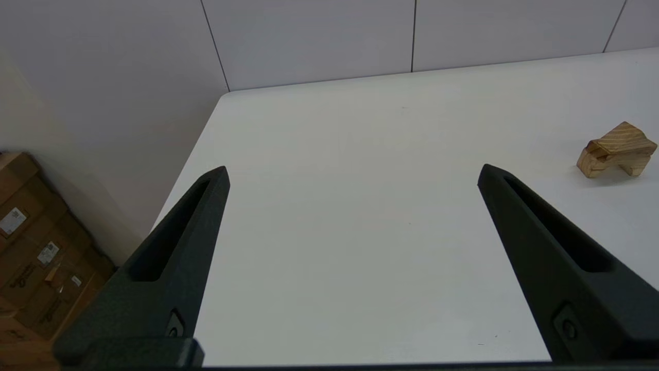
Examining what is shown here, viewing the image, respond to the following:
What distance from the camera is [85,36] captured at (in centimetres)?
64.9

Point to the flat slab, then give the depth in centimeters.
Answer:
(620, 150), 38.6 centimeters

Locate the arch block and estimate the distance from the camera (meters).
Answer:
[597, 160], 0.398 meters

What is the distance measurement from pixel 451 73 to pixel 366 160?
0.34 meters

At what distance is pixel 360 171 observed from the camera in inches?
18.59

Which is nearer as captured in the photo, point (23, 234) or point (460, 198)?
point (460, 198)

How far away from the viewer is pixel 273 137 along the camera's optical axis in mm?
563

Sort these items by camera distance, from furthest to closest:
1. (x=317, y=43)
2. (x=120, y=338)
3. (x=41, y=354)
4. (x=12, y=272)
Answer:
(x=41, y=354) → (x=12, y=272) → (x=317, y=43) → (x=120, y=338)

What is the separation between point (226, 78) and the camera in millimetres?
717

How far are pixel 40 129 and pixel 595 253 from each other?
113.7cm

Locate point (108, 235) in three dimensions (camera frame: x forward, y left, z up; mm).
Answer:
(1120, 768, -153)

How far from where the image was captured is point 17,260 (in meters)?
0.86

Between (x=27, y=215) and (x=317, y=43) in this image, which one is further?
(x=27, y=215)

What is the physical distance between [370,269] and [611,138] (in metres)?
0.34

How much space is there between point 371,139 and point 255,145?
0.628 ft

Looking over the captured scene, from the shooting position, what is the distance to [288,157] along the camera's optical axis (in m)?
0.52

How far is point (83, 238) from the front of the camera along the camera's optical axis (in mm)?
1092

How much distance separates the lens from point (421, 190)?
431 millimetres

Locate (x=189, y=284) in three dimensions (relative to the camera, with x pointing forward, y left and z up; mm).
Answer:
(83, 37, -24)
